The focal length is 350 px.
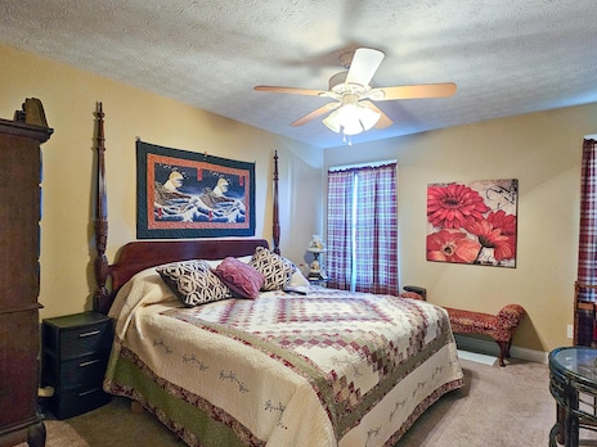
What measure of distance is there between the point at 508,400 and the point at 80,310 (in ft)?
11.6

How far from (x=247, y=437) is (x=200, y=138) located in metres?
2.93

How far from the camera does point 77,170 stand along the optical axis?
2.92 m

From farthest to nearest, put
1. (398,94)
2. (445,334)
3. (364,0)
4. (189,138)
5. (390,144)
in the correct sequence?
(390,144)
(189,138)
(445,334)
(398,94)
(364,0)

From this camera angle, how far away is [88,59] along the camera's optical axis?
2.74 metres

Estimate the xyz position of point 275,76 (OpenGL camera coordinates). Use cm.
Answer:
(-18, 121, -294)

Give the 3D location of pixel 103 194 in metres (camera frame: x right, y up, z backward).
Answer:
(-1.61, 0.24, -2.99)

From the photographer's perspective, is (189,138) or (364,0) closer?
(364,0)

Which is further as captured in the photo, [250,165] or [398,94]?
[250,165]

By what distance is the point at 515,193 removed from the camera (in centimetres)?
373

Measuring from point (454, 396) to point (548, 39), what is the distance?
8.78 feet

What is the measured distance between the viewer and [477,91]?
3.13m

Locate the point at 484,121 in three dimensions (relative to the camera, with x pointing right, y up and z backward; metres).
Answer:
(2.10, 1.15, -3.94)

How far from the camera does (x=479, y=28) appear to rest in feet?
7.05

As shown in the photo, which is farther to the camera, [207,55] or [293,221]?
[293,221]

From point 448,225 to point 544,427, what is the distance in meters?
2.27

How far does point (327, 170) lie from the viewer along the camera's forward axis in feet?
17.4

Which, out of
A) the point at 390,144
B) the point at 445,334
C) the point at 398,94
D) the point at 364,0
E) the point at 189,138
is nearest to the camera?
the point at 364,0

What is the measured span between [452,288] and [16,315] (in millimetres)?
4010

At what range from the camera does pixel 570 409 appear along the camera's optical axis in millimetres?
1738

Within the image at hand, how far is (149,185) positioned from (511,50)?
313cm

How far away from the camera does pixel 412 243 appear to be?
175 inches

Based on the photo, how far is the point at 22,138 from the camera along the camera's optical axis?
158cm
